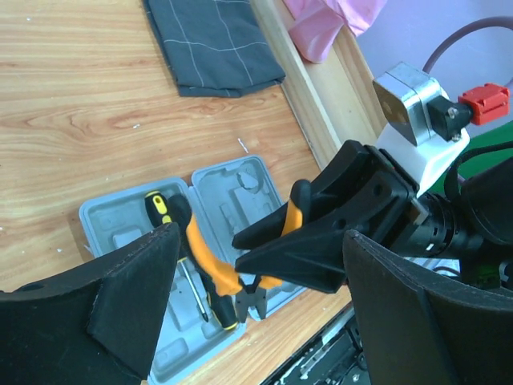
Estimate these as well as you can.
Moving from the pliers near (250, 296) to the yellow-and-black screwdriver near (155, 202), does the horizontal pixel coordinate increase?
no
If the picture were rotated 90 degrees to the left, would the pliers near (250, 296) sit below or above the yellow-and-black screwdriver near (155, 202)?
above
